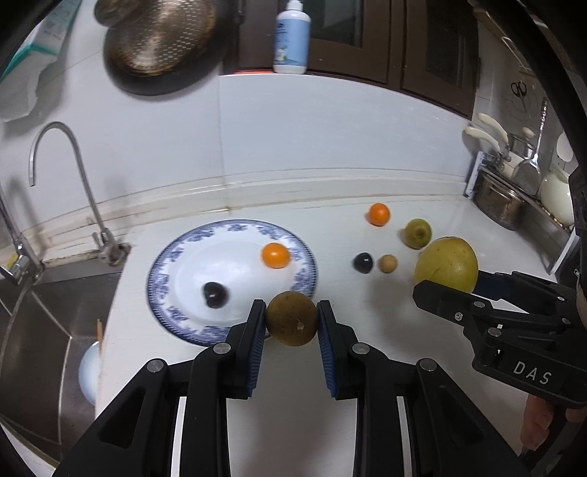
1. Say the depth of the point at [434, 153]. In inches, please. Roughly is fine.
18
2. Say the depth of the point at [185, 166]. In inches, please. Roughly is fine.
14
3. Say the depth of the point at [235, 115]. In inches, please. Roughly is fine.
13
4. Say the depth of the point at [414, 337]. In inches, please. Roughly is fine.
8
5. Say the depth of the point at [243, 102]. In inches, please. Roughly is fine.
12
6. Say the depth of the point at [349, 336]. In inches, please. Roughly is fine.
3
